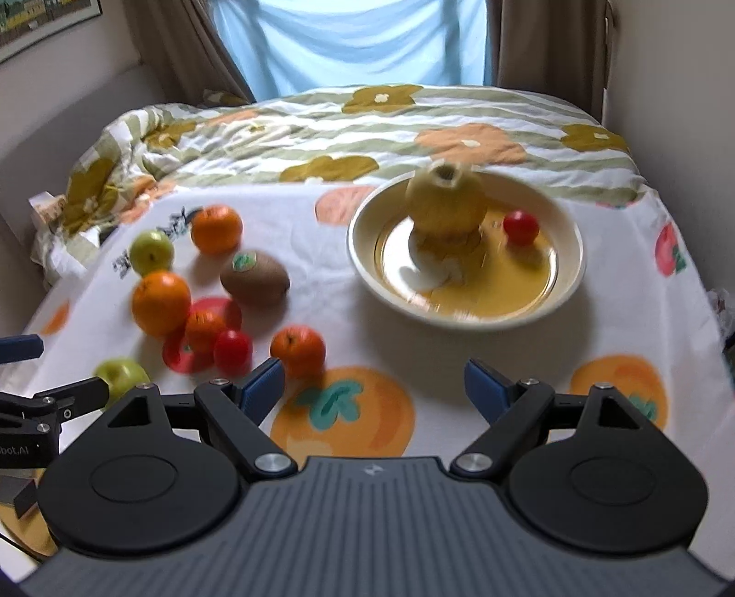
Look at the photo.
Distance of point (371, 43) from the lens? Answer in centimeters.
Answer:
128.1 centimeters
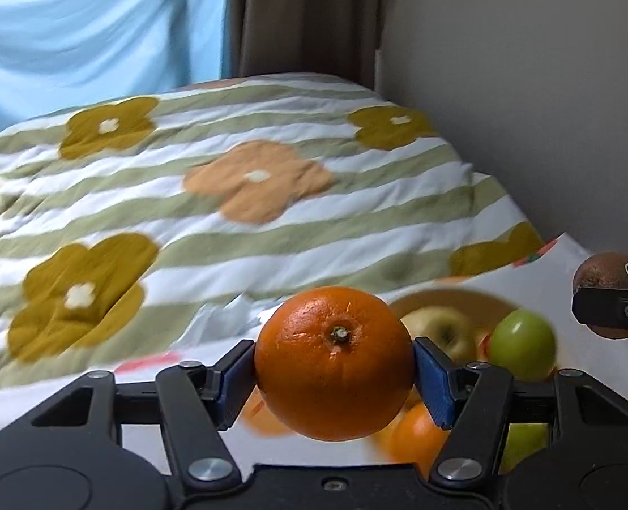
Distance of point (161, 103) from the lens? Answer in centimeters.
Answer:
100.8 centimeters
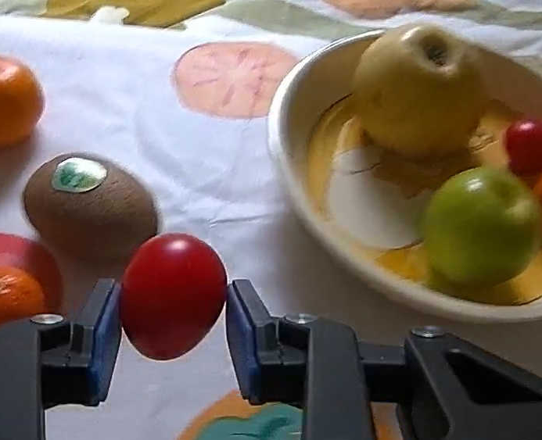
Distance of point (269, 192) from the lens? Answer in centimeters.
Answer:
29.4 centimeters
